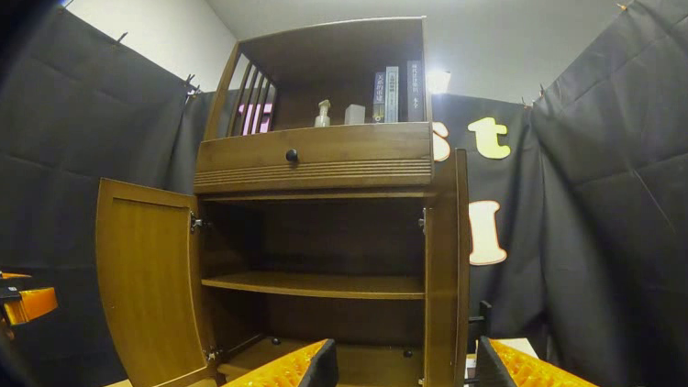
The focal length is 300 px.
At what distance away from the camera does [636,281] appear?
1.476 ft

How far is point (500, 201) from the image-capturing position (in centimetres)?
119.2

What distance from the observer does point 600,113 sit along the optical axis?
65.5 centimetres

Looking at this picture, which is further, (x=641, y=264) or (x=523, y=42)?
(x=523, y=42)

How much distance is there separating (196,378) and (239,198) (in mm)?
484

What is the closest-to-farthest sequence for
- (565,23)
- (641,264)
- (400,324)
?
1. (641,264)
2. (400,324)
3. (565,23)

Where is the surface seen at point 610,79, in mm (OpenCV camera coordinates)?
(786, -449, 570)

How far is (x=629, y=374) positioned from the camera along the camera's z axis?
13.76 inches

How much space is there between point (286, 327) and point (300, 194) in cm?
56.9

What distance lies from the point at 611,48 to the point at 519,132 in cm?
79.4

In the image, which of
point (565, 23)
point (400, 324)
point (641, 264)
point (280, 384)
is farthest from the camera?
point (565, 23)

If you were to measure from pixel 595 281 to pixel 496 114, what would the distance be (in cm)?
109.6

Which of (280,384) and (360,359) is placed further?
(360,359)

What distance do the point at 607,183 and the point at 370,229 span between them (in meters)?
0.759

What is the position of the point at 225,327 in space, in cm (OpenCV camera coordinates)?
(-33.0, 37.6, 65.2)

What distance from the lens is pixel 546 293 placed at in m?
0.947

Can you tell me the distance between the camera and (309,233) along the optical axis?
893mm

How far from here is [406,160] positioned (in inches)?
22.10

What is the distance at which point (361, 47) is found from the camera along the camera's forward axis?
81.5 centimetres

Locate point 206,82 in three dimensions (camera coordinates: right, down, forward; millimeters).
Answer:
(-845, -742, 1507)

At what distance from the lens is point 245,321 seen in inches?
29.45

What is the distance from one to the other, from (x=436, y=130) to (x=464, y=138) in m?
0.151

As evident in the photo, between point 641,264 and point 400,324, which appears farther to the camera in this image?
point 400,324
